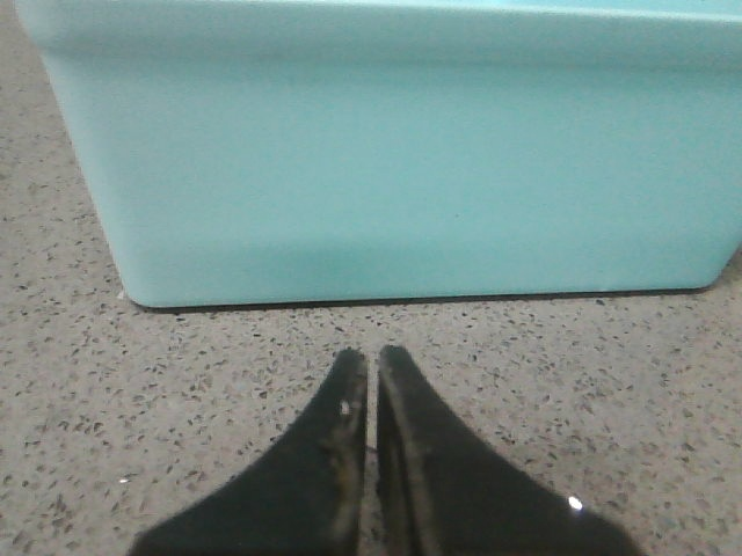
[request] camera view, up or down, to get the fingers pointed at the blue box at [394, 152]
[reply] Up.
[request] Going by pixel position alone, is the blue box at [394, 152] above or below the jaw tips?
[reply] Above.
